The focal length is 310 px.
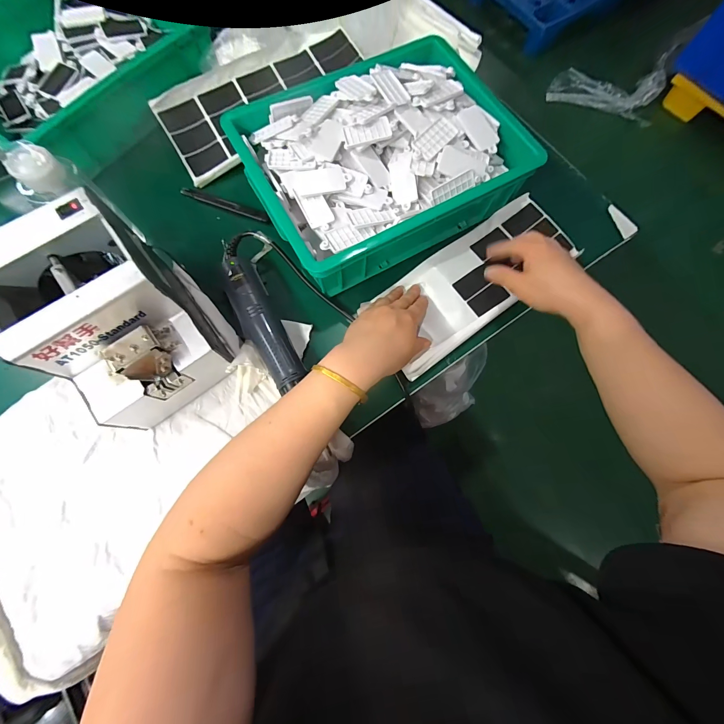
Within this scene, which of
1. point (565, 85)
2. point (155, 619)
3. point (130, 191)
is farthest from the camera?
point (565, 85)

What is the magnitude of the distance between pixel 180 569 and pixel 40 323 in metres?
0.224

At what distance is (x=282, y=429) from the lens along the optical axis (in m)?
0.266

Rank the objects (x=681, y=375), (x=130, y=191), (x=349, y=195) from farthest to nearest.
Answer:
(x=130, y=191), (x=349, y=195), (x=681, y=375)

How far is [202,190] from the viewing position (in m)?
0.466

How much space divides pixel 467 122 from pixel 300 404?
1.396ft

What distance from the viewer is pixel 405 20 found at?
20.79 inches

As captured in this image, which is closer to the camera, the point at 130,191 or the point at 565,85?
the point at 130,191

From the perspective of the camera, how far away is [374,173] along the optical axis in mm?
412

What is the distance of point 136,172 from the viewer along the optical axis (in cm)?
46.2

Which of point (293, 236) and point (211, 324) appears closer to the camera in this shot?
point (293, 236)

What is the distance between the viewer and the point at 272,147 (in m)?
0.407

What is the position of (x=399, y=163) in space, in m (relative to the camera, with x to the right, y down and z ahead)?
(0.050, -0.263, 0.415)

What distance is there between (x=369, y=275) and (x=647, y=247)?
1.883 m

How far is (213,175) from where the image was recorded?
18.19 inches

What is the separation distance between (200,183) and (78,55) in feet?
0.928

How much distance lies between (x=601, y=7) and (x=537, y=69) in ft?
1.185

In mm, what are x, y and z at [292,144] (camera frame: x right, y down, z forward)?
(-89, -280, 405)

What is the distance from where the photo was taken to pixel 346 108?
0.428 m

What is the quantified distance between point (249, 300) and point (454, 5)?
209.9 centimetres

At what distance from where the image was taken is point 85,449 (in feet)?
1.290

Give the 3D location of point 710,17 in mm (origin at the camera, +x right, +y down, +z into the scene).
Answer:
(1294, -1279, 1167)

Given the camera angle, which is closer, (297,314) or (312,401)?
(312,401)
